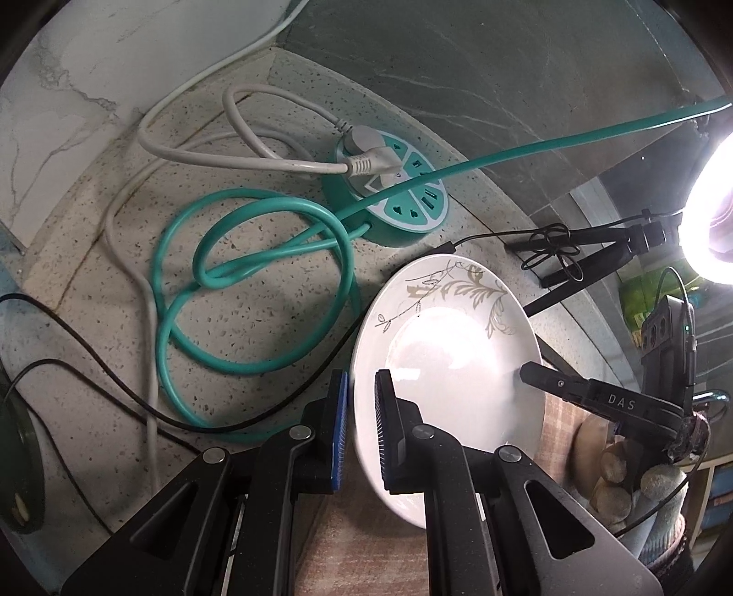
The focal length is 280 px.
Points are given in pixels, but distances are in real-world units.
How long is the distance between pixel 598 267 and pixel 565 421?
18.3 cm

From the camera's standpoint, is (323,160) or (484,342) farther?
(323,160)

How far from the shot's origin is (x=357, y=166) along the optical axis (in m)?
0.156

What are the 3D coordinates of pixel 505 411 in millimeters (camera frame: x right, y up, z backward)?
(117, -87, -196)

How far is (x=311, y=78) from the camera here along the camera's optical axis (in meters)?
0.217

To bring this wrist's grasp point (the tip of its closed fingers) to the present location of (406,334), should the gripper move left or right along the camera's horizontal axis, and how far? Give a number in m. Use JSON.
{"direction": "right", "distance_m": 0.029}

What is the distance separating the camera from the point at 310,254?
0.200 m

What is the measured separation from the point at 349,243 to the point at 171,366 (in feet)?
0.416

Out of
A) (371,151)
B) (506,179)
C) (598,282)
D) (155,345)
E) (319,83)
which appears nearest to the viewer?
(155,345)

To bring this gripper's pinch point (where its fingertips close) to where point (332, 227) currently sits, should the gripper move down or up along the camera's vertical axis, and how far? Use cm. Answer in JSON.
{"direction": "up", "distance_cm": 7.1}

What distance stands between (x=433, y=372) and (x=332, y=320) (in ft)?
0.263

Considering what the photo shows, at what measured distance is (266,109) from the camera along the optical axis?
0.723 ft

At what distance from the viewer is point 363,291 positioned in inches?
8.28

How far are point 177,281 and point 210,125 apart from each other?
0.151 metres

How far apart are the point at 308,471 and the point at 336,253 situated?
16.4 cm

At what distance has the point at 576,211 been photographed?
32.0cm

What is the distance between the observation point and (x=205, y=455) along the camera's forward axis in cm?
6.2

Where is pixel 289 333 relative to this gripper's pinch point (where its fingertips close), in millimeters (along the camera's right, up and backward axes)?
(-47, 16, -47)

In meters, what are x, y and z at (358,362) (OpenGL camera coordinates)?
(-0.001, -0.028, -0.134)

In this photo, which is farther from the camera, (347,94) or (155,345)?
(347,94)

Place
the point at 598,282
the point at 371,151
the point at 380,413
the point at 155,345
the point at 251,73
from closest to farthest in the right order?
the point at 380,413
the point at 155,345
the point at 371,151
the point at 251,73
the point at 598,282

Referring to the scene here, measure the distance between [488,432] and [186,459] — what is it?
0.698 feet

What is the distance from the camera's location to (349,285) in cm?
15.6

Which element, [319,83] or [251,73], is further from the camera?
[319,83]

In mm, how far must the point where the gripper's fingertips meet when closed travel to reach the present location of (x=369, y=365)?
20

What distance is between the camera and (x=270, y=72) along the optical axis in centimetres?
21.4

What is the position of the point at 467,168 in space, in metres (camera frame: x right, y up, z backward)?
(0.069, 0.089, -0.159)
